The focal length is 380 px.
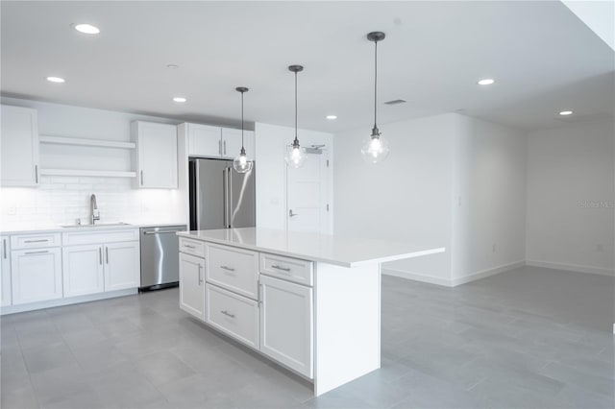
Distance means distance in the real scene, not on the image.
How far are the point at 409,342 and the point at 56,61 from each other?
3.66 m

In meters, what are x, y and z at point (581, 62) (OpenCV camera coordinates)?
(2.22, -1.15, 3.06)

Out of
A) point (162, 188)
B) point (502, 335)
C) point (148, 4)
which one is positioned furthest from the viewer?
point (162, 188)

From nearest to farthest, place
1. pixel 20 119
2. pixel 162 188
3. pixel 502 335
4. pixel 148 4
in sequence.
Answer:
pixel 148 4, pixel 502 335, pixel 20 119, pixel 162 188

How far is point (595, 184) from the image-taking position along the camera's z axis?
5.82m

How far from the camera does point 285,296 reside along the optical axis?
2461 millimetres

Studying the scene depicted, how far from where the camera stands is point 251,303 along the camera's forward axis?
278cm

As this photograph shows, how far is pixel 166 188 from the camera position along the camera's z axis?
5098 millimetres

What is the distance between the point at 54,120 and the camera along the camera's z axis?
4512 millimetres

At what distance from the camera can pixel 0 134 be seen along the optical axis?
12.9 feet

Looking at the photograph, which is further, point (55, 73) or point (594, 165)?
point (594, 165)

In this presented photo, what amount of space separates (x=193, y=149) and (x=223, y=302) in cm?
261

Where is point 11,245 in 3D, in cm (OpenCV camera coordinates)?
(-301, 41, 384)

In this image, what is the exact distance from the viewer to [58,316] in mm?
3840

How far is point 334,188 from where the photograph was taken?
677 cm

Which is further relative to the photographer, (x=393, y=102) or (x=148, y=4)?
(x=393, y=102)

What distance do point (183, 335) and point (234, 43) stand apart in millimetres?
2415

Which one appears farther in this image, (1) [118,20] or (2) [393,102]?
(2) [393,102]

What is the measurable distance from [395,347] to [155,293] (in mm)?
3111

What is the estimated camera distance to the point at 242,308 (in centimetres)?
287

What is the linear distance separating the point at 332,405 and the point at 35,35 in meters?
3.02

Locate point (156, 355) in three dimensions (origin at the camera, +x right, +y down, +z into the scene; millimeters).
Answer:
(-1145, 1145, 2865)

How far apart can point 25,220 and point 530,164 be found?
7471 millimetres
